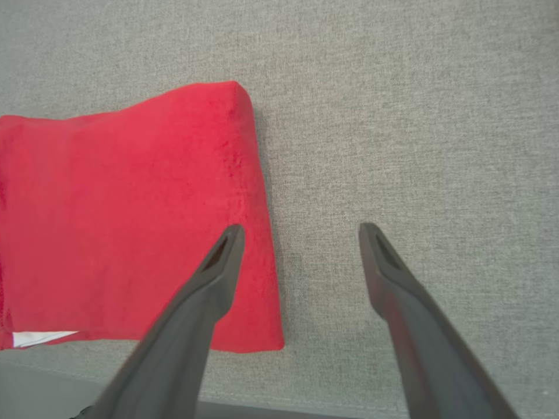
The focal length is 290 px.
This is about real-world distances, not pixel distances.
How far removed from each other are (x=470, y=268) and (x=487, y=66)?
111 mm

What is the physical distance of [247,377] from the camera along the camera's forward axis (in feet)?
0.598

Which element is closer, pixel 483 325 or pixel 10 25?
pixel 483 325

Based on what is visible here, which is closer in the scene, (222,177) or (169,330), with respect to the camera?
(169,330)

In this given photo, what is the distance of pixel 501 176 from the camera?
14.4 centimetres

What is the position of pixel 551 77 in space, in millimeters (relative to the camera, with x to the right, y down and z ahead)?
(144, -70, 142)

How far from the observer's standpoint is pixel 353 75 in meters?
0.168

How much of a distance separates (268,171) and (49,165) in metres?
0.135

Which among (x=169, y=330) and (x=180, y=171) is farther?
(x=180, y=171)

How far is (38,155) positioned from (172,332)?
181 mm

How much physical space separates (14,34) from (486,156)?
0.395 metres

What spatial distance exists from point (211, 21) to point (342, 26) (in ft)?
0.298

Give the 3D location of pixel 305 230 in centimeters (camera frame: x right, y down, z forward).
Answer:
(1.5, 1.2, 16.7)

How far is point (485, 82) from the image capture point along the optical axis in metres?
0.150

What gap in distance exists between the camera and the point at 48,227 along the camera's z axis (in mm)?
180

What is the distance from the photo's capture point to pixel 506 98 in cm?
14.7

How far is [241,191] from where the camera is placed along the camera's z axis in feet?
0.492

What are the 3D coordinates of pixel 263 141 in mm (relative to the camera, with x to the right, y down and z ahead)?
(-10, -42, 177)

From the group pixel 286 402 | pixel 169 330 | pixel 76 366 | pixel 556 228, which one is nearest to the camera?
pixel 169 330

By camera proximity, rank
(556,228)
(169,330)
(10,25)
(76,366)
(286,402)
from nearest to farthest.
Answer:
(169,330) → (556,228) → (286,402) → (76,366) → (10,25)

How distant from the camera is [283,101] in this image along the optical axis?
176 millimetres

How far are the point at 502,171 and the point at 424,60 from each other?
7.5cm

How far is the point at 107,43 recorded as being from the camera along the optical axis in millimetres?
221
